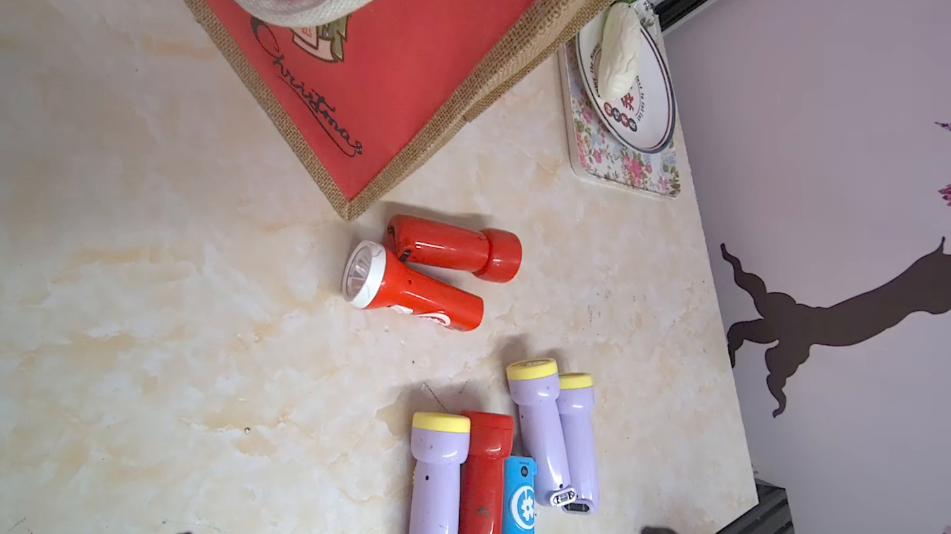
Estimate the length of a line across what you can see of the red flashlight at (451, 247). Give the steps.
True size ≈ 12.5 cm
Edge pixels: (385, 237), (521, 259)
Size in the image = √((521 − 385)² + (259 − 237)²) = 138 px
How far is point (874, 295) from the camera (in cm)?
59.9
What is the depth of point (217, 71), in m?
0.333
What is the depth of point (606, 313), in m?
0.535
